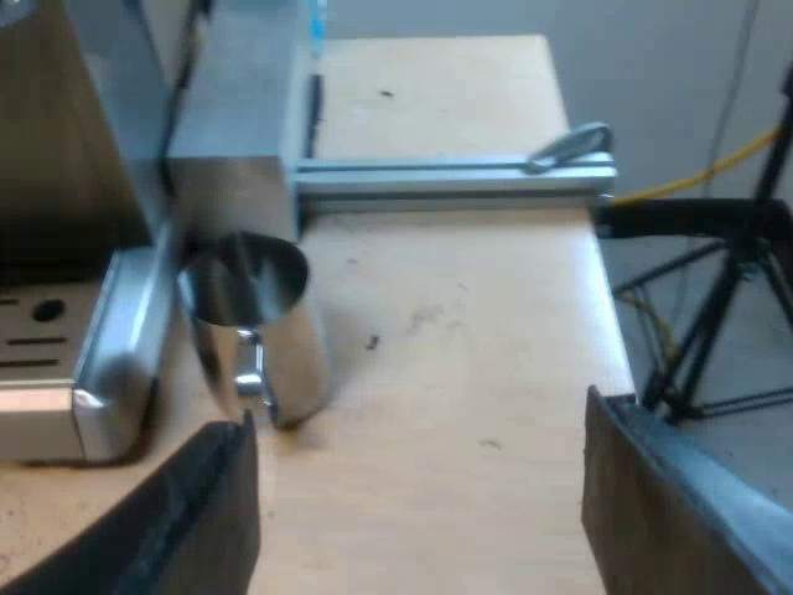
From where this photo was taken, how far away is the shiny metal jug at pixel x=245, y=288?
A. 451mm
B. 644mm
A. 451mm
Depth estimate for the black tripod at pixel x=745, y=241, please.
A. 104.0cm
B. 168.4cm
A. 104.0cm
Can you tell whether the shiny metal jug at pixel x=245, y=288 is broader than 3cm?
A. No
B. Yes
B. Yes
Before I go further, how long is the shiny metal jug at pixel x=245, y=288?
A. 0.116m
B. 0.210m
A. 0.116m
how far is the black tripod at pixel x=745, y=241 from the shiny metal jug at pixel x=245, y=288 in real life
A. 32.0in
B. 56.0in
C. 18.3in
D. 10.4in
A. 32.0in
